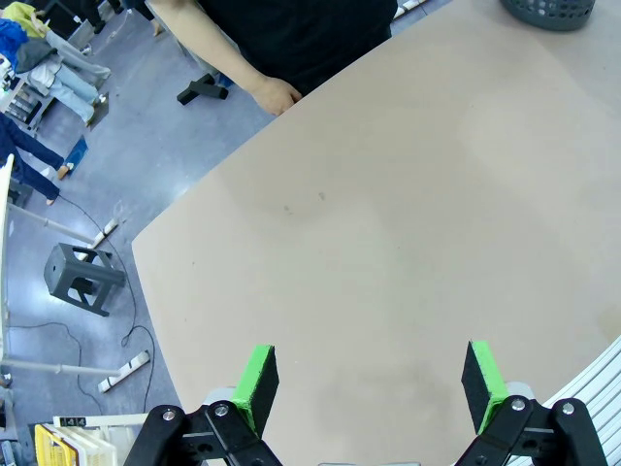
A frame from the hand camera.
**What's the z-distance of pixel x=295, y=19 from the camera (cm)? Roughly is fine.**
54 centimetres.

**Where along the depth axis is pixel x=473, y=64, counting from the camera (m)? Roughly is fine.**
0.47 metres.

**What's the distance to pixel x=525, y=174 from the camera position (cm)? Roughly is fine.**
40 centimetres.

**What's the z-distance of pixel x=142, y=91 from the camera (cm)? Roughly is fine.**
246 centimetres.

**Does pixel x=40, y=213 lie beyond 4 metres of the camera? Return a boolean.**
False

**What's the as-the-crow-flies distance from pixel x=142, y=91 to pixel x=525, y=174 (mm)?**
2856 millimetres.

